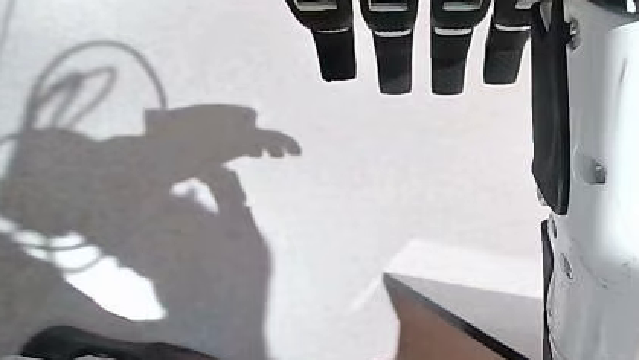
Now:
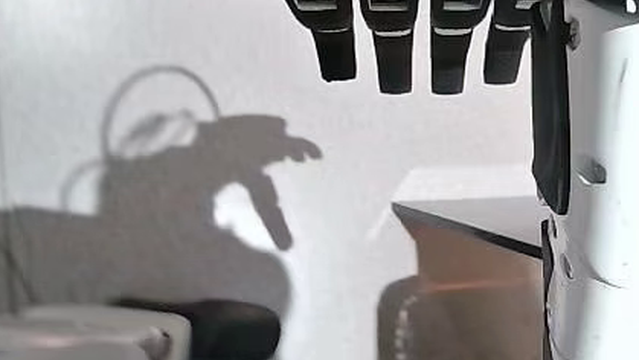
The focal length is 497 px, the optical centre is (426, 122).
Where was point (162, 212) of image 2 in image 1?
[137, 232]
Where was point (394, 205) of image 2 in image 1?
[385, 275]
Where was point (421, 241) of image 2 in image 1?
[405, 323]
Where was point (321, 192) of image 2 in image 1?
[313, 246]
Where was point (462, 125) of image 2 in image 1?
[472, 205]
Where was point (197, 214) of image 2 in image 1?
[175, 242]
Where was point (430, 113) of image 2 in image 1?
[443, 185]
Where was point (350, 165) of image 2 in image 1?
[350, 222]
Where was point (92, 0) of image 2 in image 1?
out of view
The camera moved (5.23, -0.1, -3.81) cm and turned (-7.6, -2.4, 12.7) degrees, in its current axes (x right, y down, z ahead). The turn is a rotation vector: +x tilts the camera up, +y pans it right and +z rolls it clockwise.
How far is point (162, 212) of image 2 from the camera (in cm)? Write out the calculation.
In image 1: (137, 232)
Lens distortion: small
Without the rotation = (137, 232) rotated by (7.6, 2.4, -12.7) degrees = (194, 218)
Shift in x = 194 - 162 = 32 px
Pixels from centre = 194 - 426 = -232 px
Depth = (focal length × move right - pixels from centre × move ahead) / shift = (497 × 5.23 - (-232) × (-3.81)) / 32 = (2599.31 - 883.92) / 32 = 1715.39 / 32 = 53.6 cm
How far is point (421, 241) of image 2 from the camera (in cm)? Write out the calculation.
In image 1: (405, 323)
Lens distortion: small
Without the rotation = (405, 323) rotated by (7.6, 2.4, -12.7) degrees = (462, 248)
Shift in x = 462 - 421 = 41 px
Pixels from centre = 462 - 426 = 36 px
Depth = (focal length × move right - pixels from centre × move ahead) / shift = (497 × 5.23 - 36 × (-3.81)) / 41 = (2599.31 - (-137.16)) / 41 = 2736.47 / 41 = 66.7 cm
